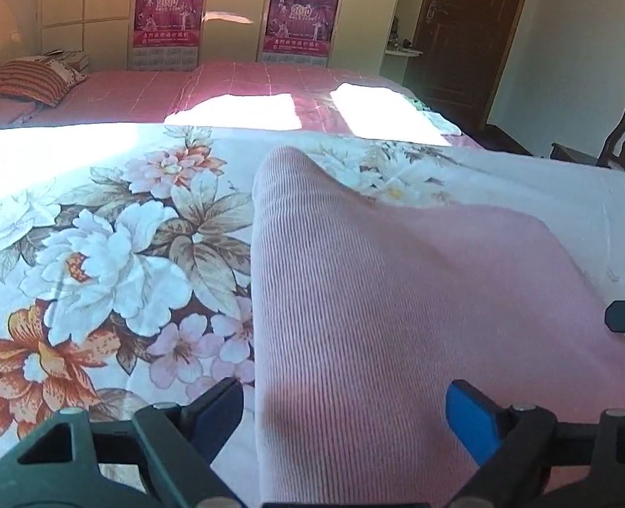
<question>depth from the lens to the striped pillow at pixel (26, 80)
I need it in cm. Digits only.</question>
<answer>127</answer>
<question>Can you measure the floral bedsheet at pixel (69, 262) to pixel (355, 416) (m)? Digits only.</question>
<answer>0.22</answer>
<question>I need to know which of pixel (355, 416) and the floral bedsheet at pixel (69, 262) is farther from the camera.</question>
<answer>floral bedsheet at pixel (69, 262)</answer>
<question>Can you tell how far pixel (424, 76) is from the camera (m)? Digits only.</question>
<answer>2.90</answer>
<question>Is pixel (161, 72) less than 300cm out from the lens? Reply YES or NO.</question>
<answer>YES</answer>
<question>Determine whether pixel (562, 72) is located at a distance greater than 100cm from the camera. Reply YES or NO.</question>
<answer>YES</answer>
